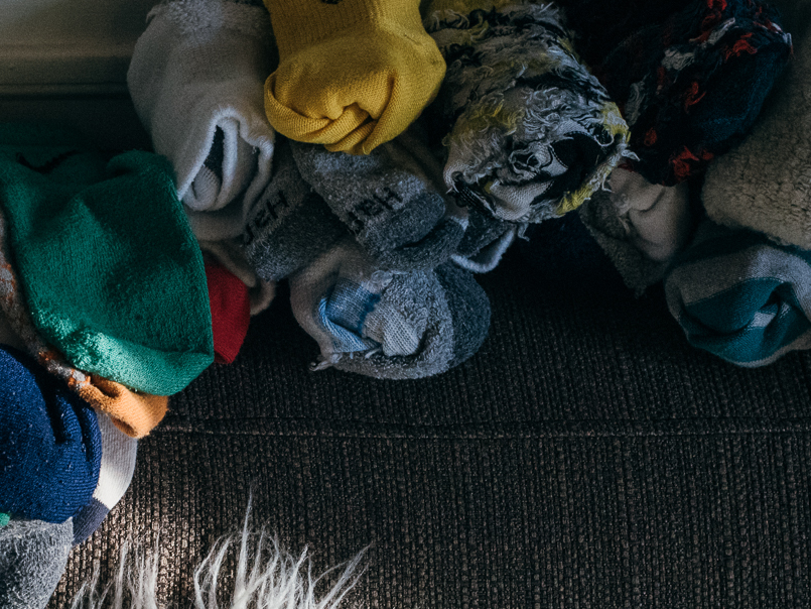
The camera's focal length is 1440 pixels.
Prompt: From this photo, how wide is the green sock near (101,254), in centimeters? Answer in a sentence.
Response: From the image, the width of the green sock near (101,254) is estimated at 7.0 cm.

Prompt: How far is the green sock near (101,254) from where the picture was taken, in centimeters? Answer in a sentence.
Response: The camera sees the green sock near (101,254) at a depth of 55.8 cm.

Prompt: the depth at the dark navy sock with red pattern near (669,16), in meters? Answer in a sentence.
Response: The dark navy sock with red pattern near (669,16) has a depth from the camera of 0.587 m.

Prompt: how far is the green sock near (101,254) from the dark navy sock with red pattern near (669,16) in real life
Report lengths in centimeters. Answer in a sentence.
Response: The 3D distance between the dark navy sock with red pattern near (669,16) and the green sock near (101,254) comes to 25.2 cm.

